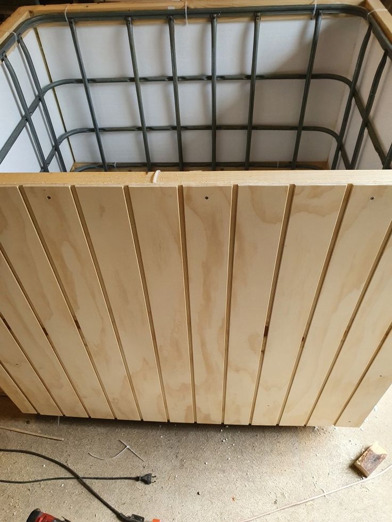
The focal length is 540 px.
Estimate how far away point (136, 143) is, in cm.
223.7
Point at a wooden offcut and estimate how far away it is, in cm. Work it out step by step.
Position in the image: (370, 459)
Edges: (360, 471), (381, 446)
Size in the image = √((381 − 360)² + (471 − 446)²) = 33 px
Physical size ≈ 10.9 cm
Depth = focal length × physical size ÷ size in the image = 540 × 10.9 ÷ 33 = 178.4 cm
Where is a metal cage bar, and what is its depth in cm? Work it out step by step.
Position in the image: (252, 87)
Edges: (246, 169), (258, 13)
Size in the image = √((258 − 246)² + (169 − 13)²) = 156 px
Physical size ≈ 57.2 cm
Depth = focal length × physical size ÷ size in the image = 540 × 57.2 ÷ 156 = 198.0 cm
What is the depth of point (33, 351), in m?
1.64
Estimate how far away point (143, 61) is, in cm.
202.3
